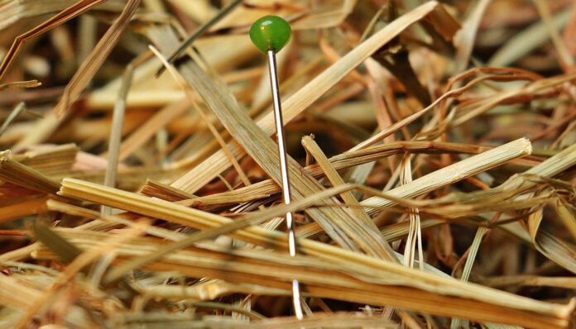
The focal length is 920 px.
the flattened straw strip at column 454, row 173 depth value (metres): 0.09
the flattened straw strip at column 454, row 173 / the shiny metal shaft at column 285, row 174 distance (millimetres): 17
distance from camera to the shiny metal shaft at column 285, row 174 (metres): 0.09
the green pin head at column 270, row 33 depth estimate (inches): 4
